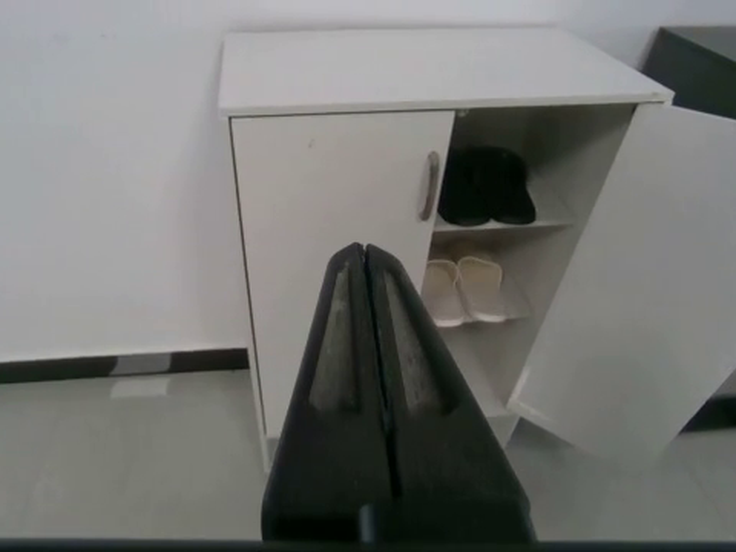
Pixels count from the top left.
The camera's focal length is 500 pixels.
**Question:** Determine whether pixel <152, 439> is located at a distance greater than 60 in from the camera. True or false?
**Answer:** false

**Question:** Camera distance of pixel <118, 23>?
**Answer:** approx. 63.5 cm

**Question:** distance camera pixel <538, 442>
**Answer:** approx. 104.5 cm

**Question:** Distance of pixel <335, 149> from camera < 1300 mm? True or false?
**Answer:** true

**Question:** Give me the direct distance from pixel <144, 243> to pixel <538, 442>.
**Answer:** approx. 86.6 cm

